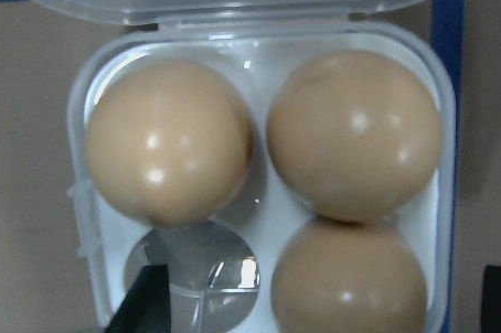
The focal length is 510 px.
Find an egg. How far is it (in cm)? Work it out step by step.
Position in the image: (170, 129)
Edge pixels: (86, 143), (252, 143)
Size in pixels = 252 - 86 = 166 px
Actual size ≈ 3.9 cm
Depth = focal length × actual size / size in pixels = 510 × 3.9 / 166 = 12.0 cm
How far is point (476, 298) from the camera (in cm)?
18.7
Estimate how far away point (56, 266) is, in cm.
18.7
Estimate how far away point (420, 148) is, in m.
0.112
